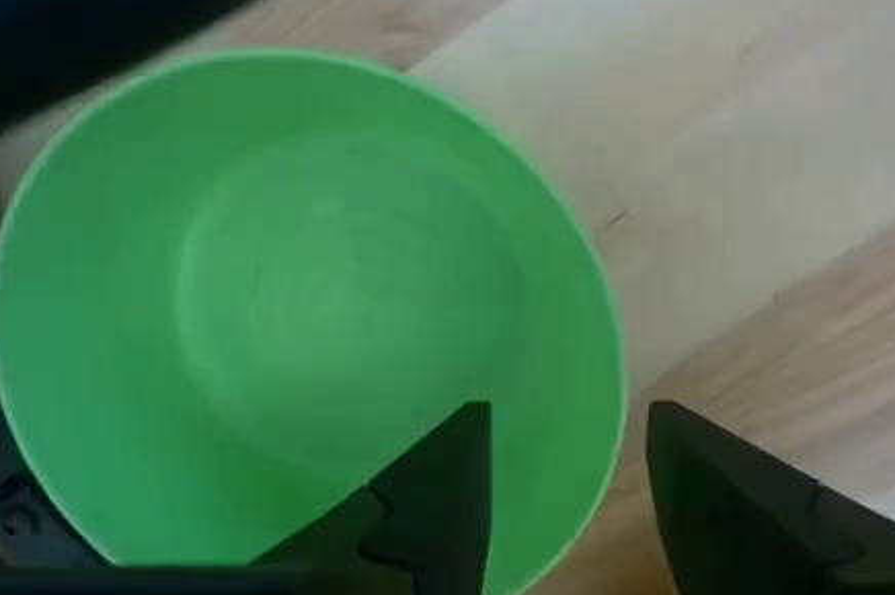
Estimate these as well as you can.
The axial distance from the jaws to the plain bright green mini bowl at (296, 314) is 5.7 cm.
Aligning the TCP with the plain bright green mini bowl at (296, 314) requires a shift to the left.
